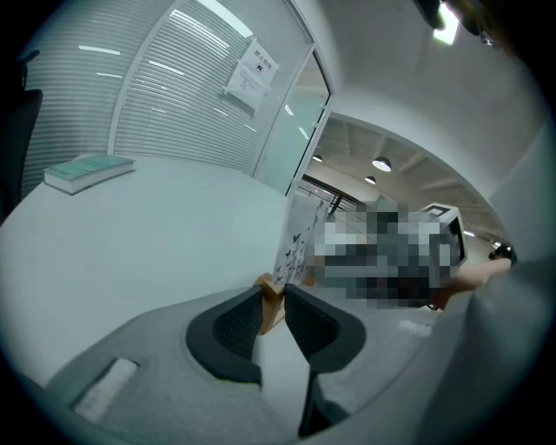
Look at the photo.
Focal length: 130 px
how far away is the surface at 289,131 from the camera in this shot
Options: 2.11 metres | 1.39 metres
1.39 metres
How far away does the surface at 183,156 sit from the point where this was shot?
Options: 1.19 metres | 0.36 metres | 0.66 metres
0.66 metres
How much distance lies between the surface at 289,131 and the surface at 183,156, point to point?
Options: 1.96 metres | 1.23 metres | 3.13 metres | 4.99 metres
1.23 metres
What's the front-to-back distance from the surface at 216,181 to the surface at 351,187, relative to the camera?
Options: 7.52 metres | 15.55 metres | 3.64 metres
3.64 metres
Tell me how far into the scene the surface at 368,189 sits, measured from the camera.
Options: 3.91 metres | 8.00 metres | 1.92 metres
3.91 metres
